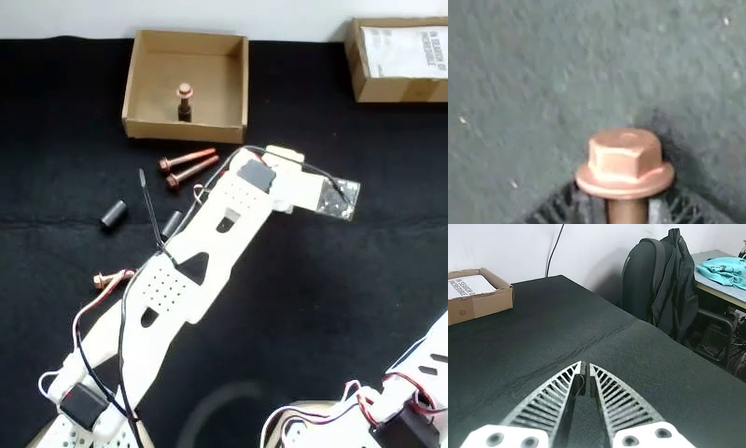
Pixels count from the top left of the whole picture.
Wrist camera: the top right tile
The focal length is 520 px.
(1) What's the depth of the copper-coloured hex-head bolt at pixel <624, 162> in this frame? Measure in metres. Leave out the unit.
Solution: 0.11
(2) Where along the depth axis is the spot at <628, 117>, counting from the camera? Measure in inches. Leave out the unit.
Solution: 5
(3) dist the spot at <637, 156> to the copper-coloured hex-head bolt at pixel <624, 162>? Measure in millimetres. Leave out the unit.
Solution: 3
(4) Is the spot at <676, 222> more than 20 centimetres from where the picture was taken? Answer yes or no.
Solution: no
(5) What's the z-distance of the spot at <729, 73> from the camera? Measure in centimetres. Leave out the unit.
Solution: 10
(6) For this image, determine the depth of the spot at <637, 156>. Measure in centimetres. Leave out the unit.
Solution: 11
